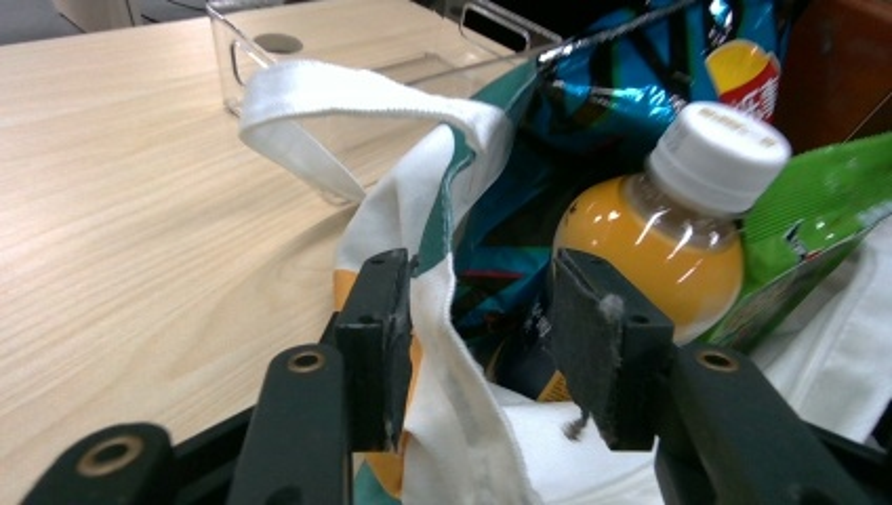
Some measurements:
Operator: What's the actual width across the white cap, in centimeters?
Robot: 2.9 cm.
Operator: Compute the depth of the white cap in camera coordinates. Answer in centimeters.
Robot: 11.6 cm.
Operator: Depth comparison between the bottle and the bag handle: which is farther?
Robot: The bag handle.
